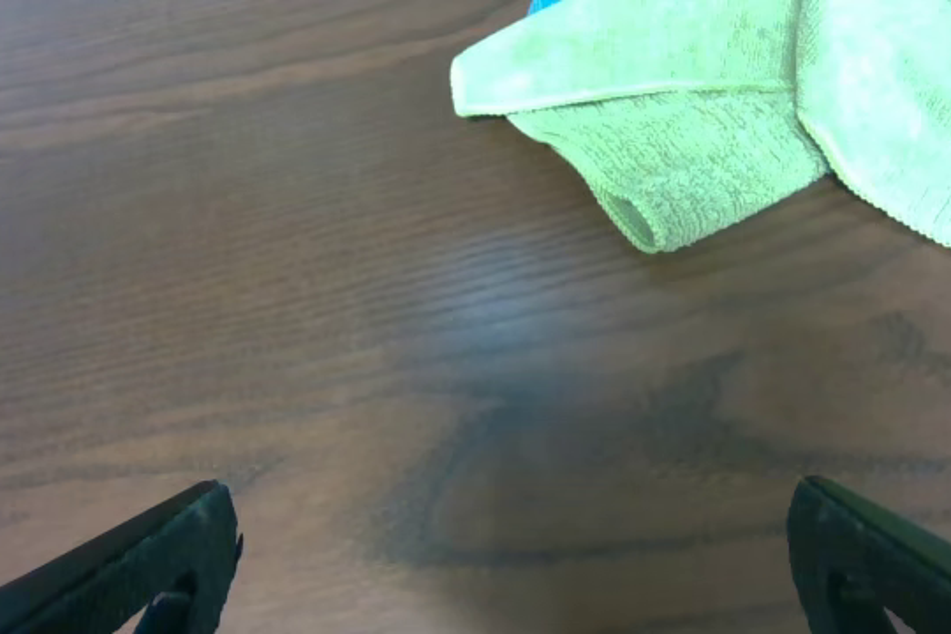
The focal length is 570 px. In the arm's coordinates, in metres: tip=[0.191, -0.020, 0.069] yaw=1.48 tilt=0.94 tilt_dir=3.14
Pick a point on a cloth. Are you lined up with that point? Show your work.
Cloth: at (698, 99)
Spot straight below the gripper: (538, 569)
Error right in the picture ≈ 0.070 m
Error up in the picture ≈ 0.171 m
Picture right, in the arm's axes = (cos(yaw), sin(yaw)) = (cos(1.48), sin(1.48)) = (0.091, 0.996)
Picture up, in the arm's axes = (-sin(yaw), cos(yaw)) = (-0.996, 0.091)
Move = error right × picture right + error up × picture up = 0.070 × (0.091, 0.996) + 0.171 × (-0.996, 0.091) = (-0.164, 0.085) m
Goal = tip + move = (0.191, -0.020) + (-0.164, 0.085) = (0.027, 0.065) m
Length of the move = √((-0.164)² + 0.085²) = 0.185 m
Lined up (within 0.02 m)? 0.185 ≥ 0.02, so no
